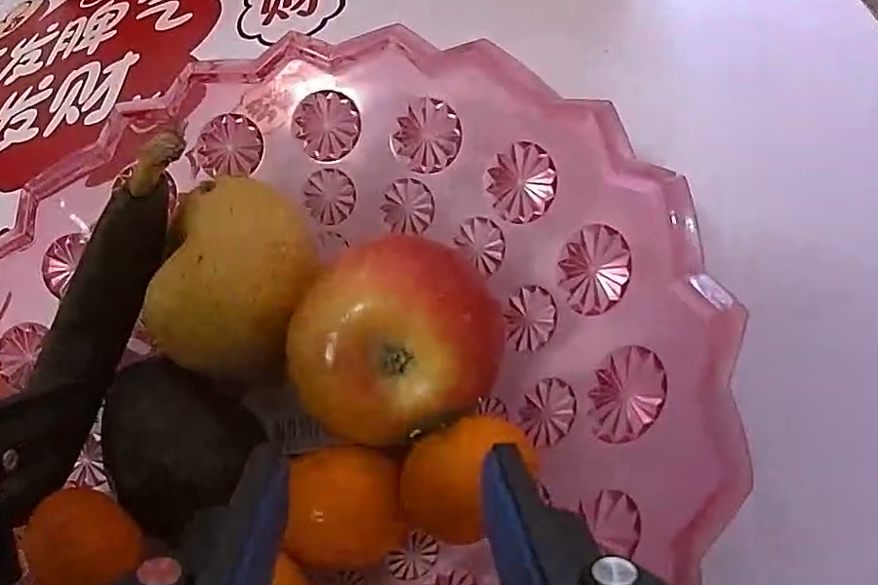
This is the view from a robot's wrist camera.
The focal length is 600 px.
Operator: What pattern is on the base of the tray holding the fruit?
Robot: It has many round marks with lines fanning out from their centres, like starbursts.
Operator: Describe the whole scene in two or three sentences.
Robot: A see-through pink tray with a zigzag rim sits on a pale surface and holds an apple, a pear, a blackened banana, a dark avocado and several small orange citrus fruits. Two dark gripper fingers with blue inner faces reach in from the bottom of the view. Part of a red and white design with Chinese writing shows at the top left.
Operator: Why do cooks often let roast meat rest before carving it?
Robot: Resting helps the meat hold on to its juices, so less runs out when it is cut.
Operator: In this image, is the red apple at (392, 345) narrower than 3cm? Reply YES or NO.
Robot: NO
Operator: What's the camera's distance to the dark brown banana at (99, 296), in cm? Just the number.
Robot: 17.1
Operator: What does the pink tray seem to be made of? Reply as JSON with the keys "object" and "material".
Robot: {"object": "pink tray", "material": "clear plastic"}
